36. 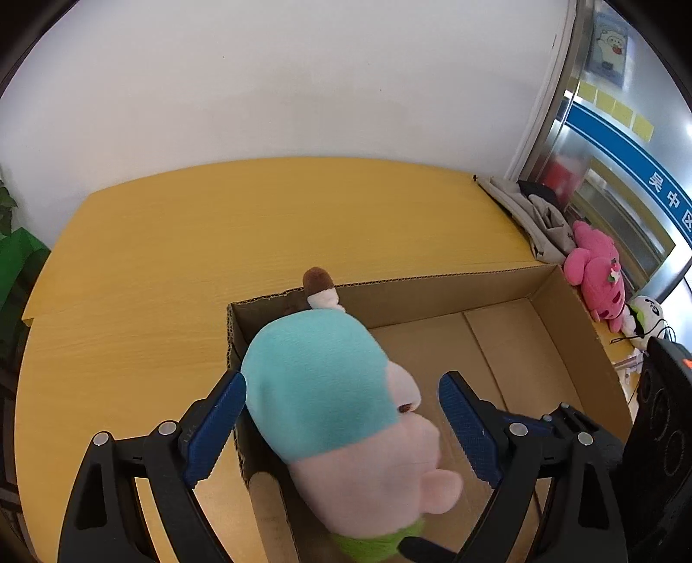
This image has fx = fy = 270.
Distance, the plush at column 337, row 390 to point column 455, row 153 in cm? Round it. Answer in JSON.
{"value_cm": 78}
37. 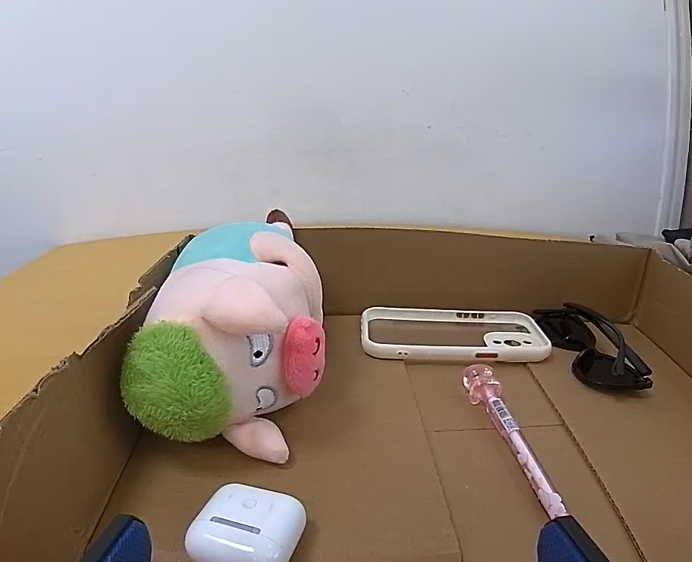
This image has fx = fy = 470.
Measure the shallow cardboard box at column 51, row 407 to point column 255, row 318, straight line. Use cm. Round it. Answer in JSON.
{"value_cm": 10}
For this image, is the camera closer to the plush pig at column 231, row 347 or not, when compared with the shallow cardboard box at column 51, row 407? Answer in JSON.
{"value": false}
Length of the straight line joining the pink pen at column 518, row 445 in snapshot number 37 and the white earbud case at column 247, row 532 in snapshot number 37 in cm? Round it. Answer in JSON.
{"value_cm": 15}
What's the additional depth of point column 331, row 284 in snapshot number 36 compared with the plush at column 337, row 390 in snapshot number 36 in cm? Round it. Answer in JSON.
{"value_cm": 5}
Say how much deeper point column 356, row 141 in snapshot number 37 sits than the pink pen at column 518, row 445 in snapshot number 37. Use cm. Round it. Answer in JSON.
{"value_cm": 61}
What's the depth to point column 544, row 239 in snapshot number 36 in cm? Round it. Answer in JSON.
{"value_cm": 47}
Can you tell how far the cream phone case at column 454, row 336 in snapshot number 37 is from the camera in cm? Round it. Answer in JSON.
{"value_cm": 37}
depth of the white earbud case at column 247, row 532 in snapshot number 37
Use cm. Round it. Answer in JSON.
{"value_cm": 15}
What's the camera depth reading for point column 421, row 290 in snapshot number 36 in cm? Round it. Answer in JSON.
{"value_cm": 25}
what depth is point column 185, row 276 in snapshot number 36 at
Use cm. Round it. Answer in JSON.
{"value_cm": 30}
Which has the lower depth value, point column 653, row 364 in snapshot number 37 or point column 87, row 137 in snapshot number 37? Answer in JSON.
{"value": "point column 653, row 364 in snapshot number 37"}
